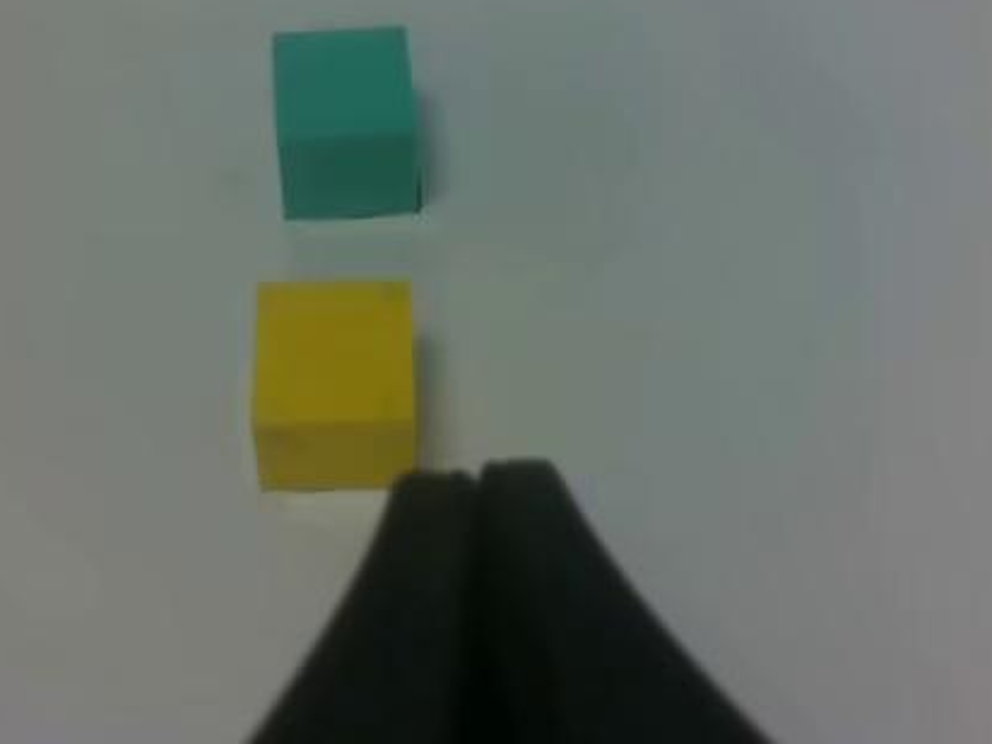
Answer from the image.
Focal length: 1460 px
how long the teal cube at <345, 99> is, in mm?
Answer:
That's around 55 millimetres.
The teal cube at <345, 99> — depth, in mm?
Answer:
About 419 millimetres.
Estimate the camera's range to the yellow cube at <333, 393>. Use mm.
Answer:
Close to 361 millimetres.
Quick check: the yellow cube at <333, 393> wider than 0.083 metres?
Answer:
No
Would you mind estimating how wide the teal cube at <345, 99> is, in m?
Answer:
About 0.039 metres.
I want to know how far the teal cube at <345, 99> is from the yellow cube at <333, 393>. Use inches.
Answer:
Approximately 3.7 inches.
